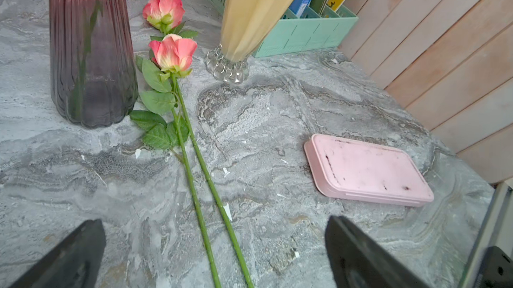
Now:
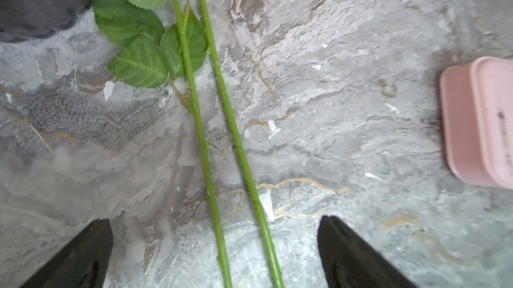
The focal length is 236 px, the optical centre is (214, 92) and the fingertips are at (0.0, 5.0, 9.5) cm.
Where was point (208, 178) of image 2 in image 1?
[195, 197]
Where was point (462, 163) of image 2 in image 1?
[320, 184]
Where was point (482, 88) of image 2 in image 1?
[317, 146]
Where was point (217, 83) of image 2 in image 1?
[195, 149]
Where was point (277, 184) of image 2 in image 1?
[232, 200]
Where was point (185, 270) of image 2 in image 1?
[185, 251]
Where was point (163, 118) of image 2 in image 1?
[167, 167]
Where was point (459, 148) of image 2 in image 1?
[317, 176]
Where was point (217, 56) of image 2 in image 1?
[194, 137]
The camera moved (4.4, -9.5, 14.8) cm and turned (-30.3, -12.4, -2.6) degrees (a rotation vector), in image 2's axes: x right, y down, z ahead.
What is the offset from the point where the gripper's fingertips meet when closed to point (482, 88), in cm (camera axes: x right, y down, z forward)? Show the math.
In image 1: (317, 146)
Lens distortion: small
With the camera's turn undone = (317, 146) rotated by (30.3, 12.4, 2.6) degrees = (389, 23)
Shift in x = 389 - 482 = -93 px
Pixels from centre = 389 - 214 = 175 px
Depth = (focal length × move right - pixels from centre × move ahead) / shift = (236 × 4.4 - 175 × 14.8) / (-93) = (1038.4 - 2590) / (-93) = -1551.6 / (-93) = 16.7 cm
Right of the camera = (x - centre x) × depth / focal length = (482 - 214) × 16.7 / 236 = 19.0 cm
Down from the camera = (y - centre y) × depth / focal length = (88 - 92) × 16.7 / 236 = -0.3 cm
From the fingertips = (right, down, depth) - fingertips = (19.0, -0.3, 16.7) - (0.0, 5.0, 9.5) = (19.0, -5.3, 7.2) cm
Between the fingers? no
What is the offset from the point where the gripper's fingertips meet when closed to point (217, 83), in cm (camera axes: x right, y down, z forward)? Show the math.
In image 1: (195, 149)
Lens distortion: small, but non-square pixels can throw off triangulation
Depth ≈ 17.2 cm
Right of the camera = (x - centre x) × depth / focal length = (217 - 214) × 17.2 / 236 = 0.2 cm
Down from the camera = (y - centre y) × depth / focal length = (83 - 92) × 17.2 / 236 = -0.7 cm
From the fingertips = (right, down, depth) - fingertips = (0.2, -0.7, 17.2) - (0.0, 5.0, 9.5) = (0.2, -5.7, 7.7) cm
Between the fingers? no
